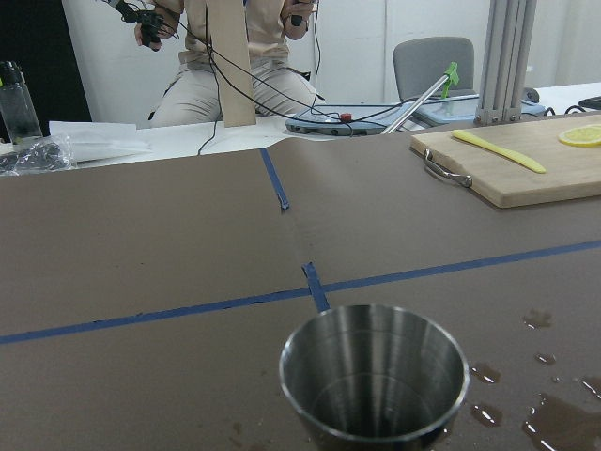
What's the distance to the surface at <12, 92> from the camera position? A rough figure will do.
approximately 38 in
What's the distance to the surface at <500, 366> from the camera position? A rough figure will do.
approximately 10 in
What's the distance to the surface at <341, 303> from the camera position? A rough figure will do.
approximately 13 in
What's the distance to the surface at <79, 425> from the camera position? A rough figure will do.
approximately 10 in
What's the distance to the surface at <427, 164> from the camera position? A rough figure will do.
approximately 22 in
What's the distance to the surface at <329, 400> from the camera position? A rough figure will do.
approximately 5 in
